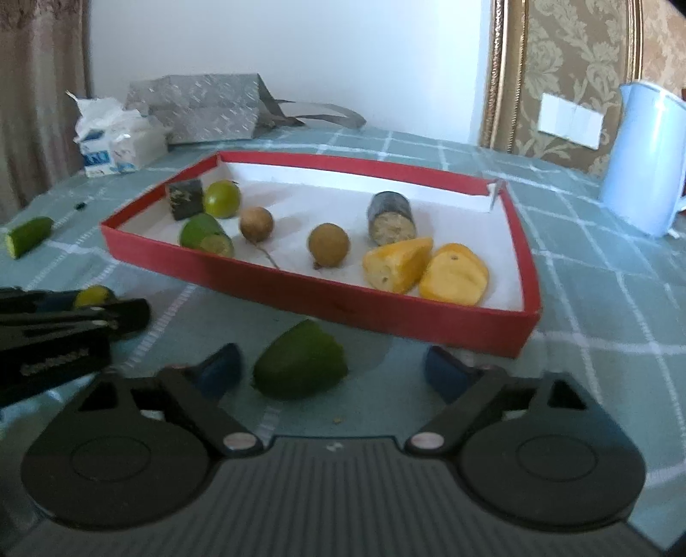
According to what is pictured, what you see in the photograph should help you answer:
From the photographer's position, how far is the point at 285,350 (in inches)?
5.30

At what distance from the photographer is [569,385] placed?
0.067 m

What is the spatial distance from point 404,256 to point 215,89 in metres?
0.472

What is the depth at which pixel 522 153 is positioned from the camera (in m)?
0.591

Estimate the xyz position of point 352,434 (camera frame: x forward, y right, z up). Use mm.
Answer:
(129, 8, -72)

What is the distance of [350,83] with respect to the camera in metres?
0.676

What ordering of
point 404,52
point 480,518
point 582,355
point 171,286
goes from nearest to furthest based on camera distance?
point 480,518
point 582,355
point 171,286
point 404,52

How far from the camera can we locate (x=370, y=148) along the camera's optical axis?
464mm

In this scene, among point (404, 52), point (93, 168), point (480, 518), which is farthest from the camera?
point (404, 52)

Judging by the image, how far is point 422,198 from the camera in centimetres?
30.6

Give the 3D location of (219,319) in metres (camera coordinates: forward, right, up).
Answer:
(0.184, -0.069, -0.028)

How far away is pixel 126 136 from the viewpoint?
0.380 meters

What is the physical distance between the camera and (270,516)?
3.7 cm

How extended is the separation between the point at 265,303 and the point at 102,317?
0.321ft

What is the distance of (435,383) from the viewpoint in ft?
0.401

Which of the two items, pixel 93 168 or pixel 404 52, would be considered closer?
pixel 93 168

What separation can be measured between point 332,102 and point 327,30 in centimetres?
19.2

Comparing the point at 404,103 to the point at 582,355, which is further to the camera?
the point at 404,103

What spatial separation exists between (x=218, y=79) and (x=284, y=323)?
470 mm

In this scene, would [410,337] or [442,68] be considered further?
[442,68]

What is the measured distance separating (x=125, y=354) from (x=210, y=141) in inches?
18.27

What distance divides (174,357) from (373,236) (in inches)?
6.30

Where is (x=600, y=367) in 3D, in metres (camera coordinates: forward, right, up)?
(0.146, 0.172, -0.061)
